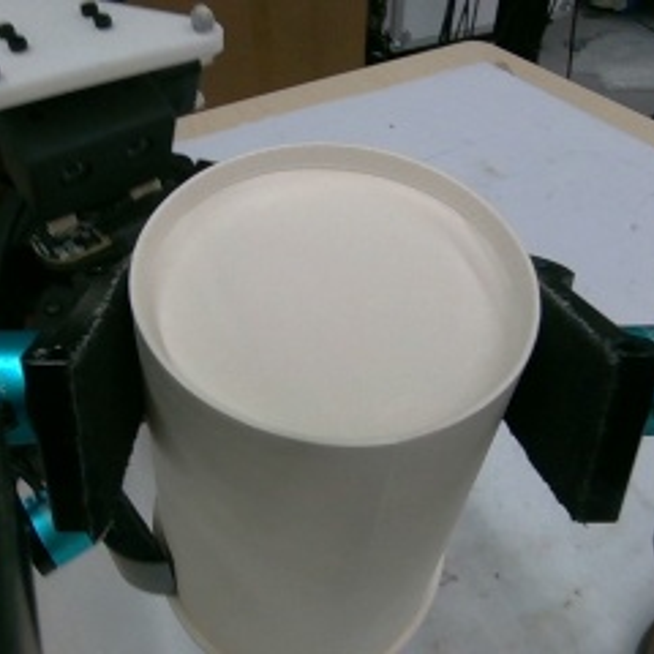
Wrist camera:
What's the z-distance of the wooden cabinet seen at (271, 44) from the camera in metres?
1.752

